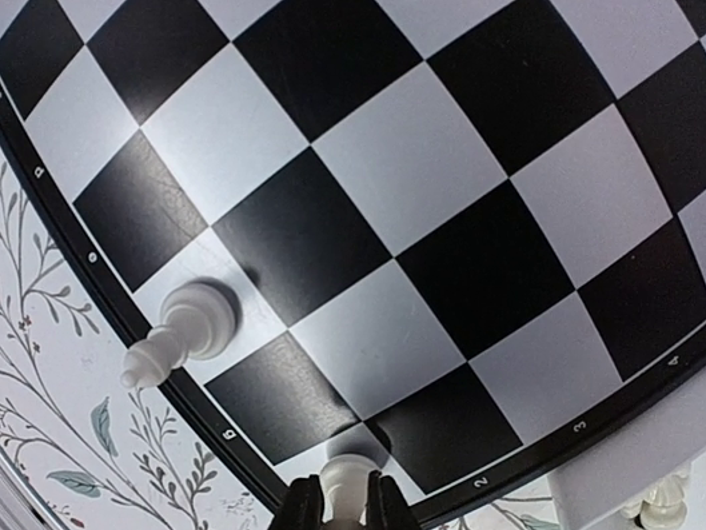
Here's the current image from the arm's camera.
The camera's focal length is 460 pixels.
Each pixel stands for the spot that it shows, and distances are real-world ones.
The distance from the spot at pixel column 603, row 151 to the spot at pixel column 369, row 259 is 2.4 inches.
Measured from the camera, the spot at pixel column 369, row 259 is 4.1 inches away.
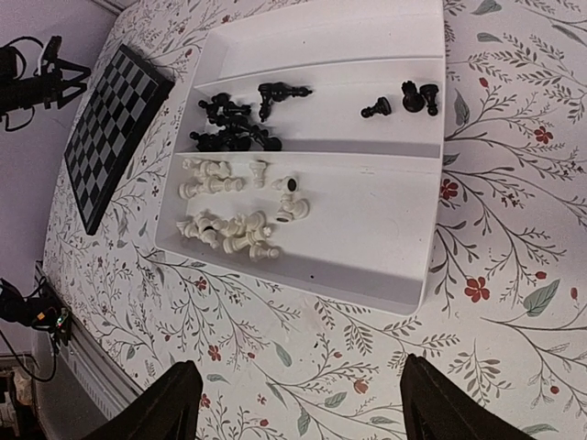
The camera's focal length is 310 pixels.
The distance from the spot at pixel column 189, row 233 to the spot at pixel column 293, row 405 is 7.8 inches.
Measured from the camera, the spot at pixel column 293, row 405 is 9.6 inches away.
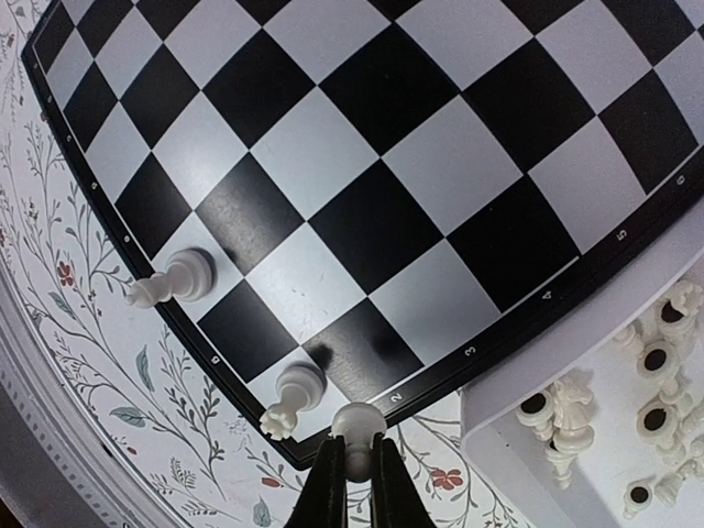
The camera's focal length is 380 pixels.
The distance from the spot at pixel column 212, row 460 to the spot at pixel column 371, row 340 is 5.1 inches.
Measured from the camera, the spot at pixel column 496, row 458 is 4.7 inches away.
